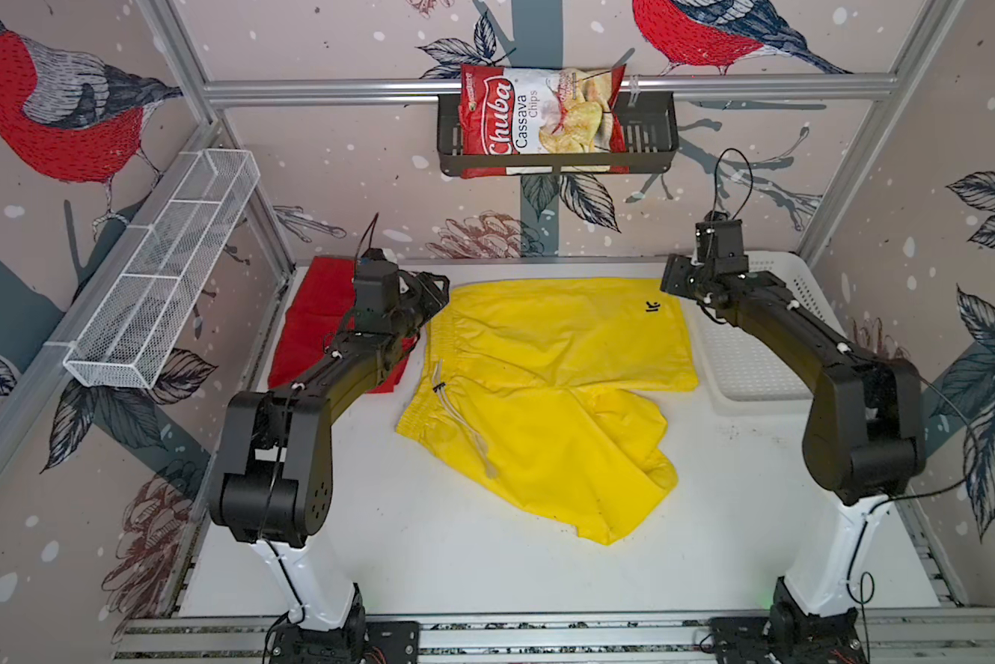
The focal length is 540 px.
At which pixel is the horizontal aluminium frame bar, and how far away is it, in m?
(753, 85), 0.960 m
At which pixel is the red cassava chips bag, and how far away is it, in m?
(506, 111), 0.907 m
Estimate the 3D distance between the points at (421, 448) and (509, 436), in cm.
15.4
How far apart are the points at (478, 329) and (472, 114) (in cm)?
40.7
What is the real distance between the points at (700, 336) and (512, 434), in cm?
37.9
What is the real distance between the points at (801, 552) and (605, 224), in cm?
78.3
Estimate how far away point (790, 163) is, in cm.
111.4
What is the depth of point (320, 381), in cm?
57.8
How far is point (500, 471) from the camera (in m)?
0.898
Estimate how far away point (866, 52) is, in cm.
94.2
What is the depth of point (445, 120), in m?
0.942
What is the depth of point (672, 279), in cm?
90.6
